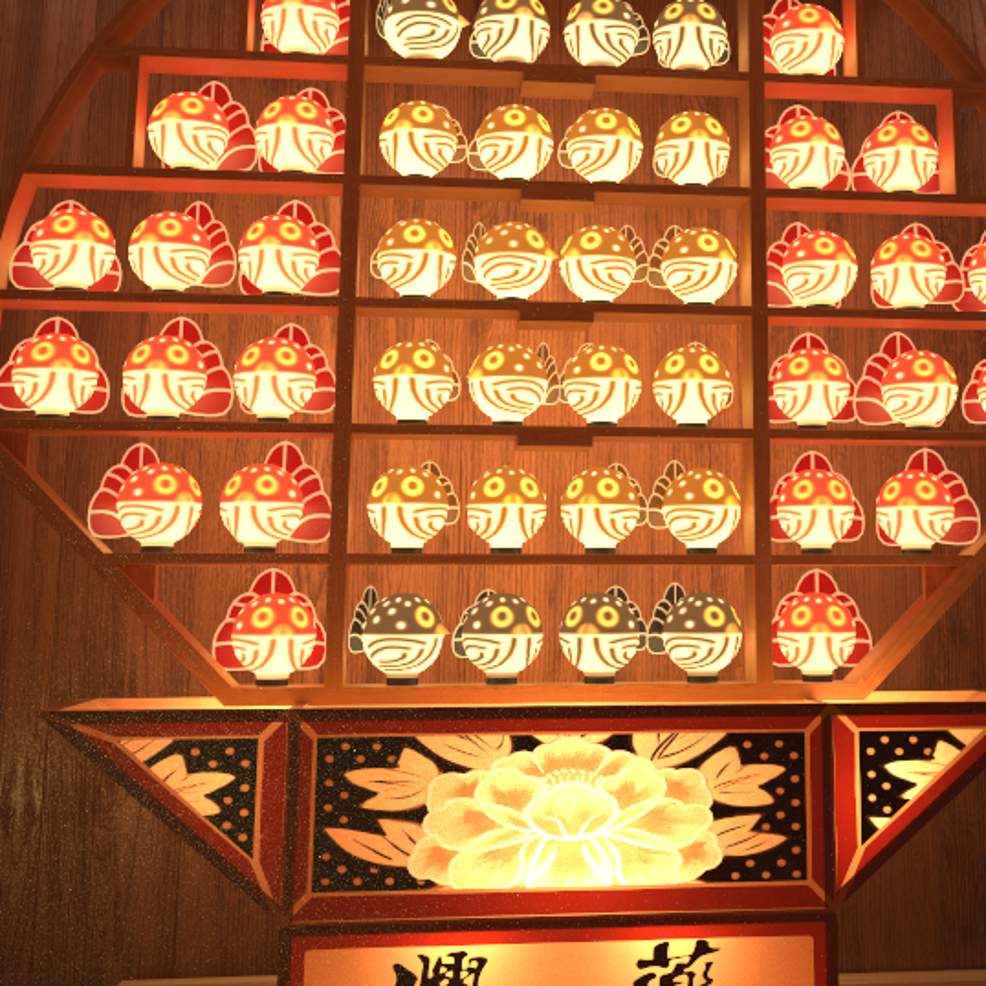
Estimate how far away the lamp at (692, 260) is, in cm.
296.7
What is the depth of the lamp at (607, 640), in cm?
281.5
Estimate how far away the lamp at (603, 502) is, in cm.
285.7
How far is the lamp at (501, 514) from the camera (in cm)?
283.1
